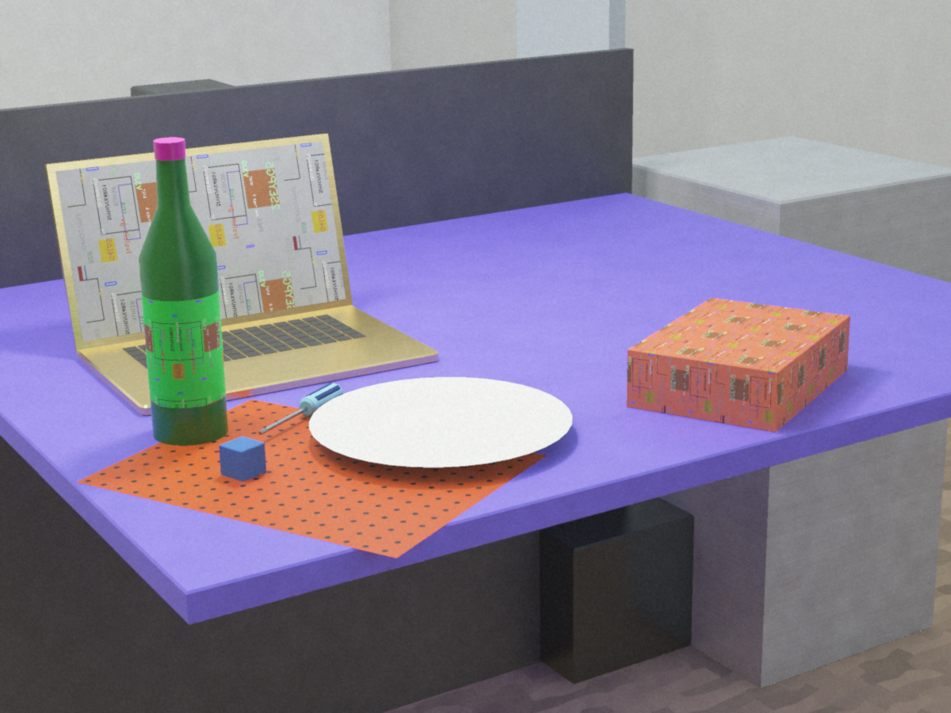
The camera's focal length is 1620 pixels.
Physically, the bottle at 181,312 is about 30 cm in length.
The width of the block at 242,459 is 4 cm.
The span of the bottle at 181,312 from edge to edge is 8 cm.
